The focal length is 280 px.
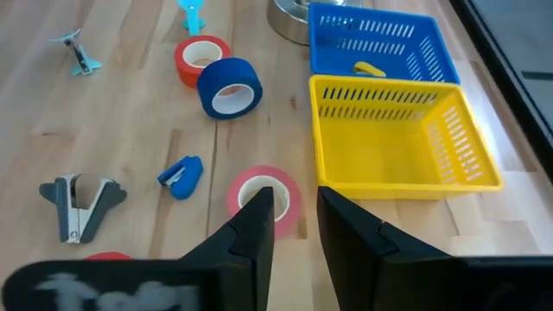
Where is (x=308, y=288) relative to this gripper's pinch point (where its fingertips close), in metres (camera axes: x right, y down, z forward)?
(0.017, 0.088, 0.116)

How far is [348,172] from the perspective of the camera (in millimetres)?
279

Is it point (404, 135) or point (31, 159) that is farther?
point (404, 135)

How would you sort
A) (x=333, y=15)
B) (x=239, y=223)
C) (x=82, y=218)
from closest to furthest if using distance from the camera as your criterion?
(x=239, y=223)
(x=82, y=218)
(x=333, y=15)

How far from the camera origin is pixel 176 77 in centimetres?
32.1

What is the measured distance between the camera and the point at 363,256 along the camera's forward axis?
7.1 cm

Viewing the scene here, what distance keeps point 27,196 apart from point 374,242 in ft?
0.956

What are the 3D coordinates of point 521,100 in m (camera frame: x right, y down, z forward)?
(0.299, -0.066, 0.339)

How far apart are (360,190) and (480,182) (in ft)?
0.371

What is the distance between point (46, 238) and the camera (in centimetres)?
22.3

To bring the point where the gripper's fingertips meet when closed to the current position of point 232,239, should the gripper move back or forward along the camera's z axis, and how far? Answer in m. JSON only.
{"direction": "back", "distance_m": 0.043}

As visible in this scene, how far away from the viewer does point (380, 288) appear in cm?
6.2

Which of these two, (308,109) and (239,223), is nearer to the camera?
(239,223)

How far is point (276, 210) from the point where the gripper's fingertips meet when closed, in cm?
14.5

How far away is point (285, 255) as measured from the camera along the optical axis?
23.6 cm

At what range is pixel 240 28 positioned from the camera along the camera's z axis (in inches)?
14.82

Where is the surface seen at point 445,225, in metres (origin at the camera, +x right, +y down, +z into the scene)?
(0.161, 0.066, 0.264)

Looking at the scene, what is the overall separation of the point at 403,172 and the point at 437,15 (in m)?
0.312

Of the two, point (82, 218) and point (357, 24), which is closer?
point (82, 218)

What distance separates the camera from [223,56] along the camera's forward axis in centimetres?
31.1

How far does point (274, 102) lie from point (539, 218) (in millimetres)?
294

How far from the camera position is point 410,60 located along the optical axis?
1.176ft

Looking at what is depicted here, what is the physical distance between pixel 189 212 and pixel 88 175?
0.326 ft

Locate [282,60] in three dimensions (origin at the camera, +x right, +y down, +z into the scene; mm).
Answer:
(9, -118, 352)

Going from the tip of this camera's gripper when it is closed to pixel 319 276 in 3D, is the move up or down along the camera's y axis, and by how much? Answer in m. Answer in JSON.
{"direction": "down", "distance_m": 0.081}

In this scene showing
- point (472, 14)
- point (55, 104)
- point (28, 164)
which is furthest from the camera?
point (472, 14)
